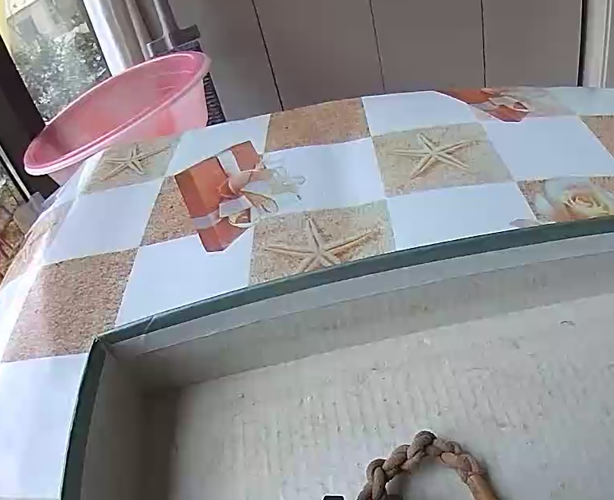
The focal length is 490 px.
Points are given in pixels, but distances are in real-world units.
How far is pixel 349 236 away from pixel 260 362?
0.247 feet

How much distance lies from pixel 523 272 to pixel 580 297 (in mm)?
29

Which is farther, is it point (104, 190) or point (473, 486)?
point (104, 190)

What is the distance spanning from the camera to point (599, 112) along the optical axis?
0.265m

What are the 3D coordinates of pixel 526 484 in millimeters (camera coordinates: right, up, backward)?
(59, -61, -112)

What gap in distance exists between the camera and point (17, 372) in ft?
0.635

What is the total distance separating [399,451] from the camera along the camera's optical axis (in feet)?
0.419

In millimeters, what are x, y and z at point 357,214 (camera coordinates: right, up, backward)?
(23, 16, -225)

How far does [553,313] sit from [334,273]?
0.077 metres

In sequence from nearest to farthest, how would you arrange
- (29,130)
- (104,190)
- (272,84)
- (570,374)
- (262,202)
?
(570,374)
(262,202)
(104,190)
(29,130)
(272,84)

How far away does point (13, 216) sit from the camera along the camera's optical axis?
947mm

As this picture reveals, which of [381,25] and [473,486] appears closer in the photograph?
[473,486]

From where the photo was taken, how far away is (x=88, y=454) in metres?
0.124

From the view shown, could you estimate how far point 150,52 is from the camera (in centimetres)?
115.9

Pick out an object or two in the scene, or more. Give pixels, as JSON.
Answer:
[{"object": "braided brown cord bracelet", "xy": [465, 477]}]

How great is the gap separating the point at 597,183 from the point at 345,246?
0.423 ft

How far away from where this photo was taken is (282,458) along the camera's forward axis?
0.138 metres

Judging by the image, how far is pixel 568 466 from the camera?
113mm
